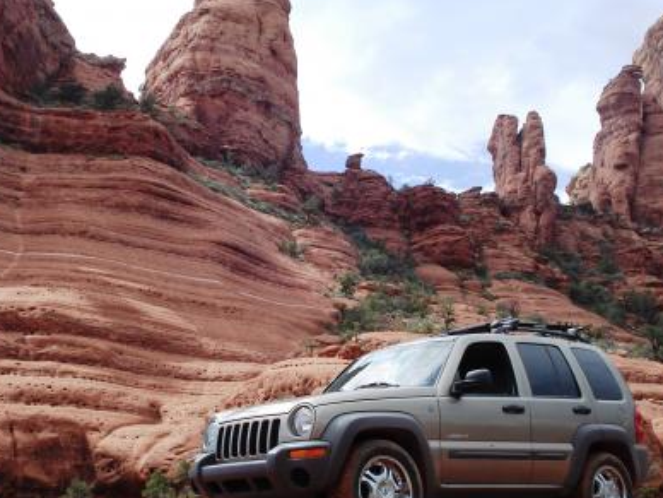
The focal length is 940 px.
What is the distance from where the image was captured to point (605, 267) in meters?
64.1

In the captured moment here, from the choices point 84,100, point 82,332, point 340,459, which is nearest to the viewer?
point 340,459

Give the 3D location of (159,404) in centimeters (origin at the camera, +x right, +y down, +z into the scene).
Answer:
(-359, 325, 1959)

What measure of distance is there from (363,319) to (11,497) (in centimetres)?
1801

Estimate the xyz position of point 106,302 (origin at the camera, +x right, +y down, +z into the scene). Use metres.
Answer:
(-5.46, 1.29, 22.63)

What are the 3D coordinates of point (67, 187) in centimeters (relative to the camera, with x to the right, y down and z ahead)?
(-838, -195, 2941)

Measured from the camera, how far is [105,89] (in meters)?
40.5

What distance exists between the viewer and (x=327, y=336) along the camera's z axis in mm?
29459

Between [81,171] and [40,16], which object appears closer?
[81,171]

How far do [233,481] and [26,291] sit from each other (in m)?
15.5

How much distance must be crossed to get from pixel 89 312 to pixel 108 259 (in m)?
4.18

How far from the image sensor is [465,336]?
28.8 ft

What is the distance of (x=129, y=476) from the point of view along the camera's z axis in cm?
1614

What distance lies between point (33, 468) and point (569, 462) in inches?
437

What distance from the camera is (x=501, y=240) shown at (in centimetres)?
5964

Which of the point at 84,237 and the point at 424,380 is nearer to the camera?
the point at 424,380

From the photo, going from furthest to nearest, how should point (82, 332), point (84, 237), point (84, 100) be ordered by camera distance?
point (84, 100), point (84, 237), point (82, 332)

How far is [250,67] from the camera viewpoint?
197 feet

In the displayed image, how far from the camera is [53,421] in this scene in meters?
17.5

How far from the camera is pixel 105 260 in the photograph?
2530 cm

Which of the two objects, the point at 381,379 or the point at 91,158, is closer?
the point at 381,379

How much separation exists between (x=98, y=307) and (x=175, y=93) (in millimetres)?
39241

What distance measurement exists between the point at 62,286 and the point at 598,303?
4061cm
